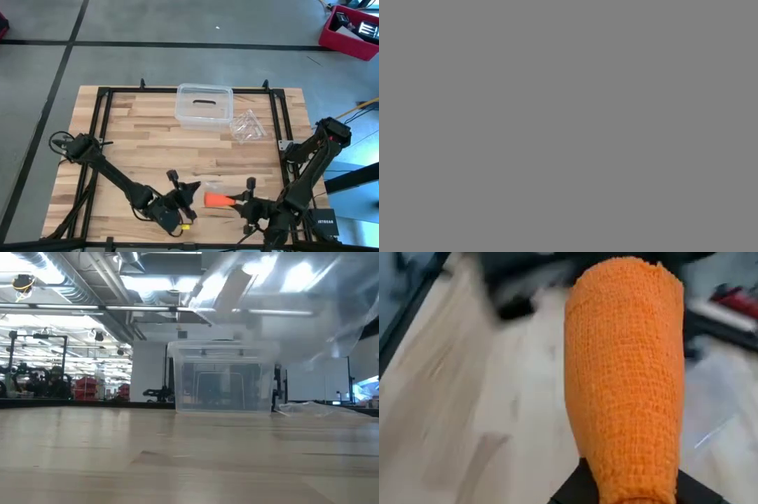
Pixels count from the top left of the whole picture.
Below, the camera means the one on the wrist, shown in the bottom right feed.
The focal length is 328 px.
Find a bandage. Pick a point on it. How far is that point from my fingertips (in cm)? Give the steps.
Where the fingertips would meet: at (628, 473), depth ≈ 10.9 cm
Bandage: at (625, 371), depth ≈ 9.5 cm
Ahead = object depth − fingertip depth = 9.5 − 10.9 = -1.4 cm
Right of the fingertips ≈ -0.2 cm
Down from the fingertips ≈ -3.2 cm
Distance = √(ahead² + right² + down²) = √((-1.4)² + (-0.2)² + (-3.2)²) = 3.5 cm
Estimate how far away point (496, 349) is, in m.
0.430
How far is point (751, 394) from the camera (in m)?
0.626
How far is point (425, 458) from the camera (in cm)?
29.5
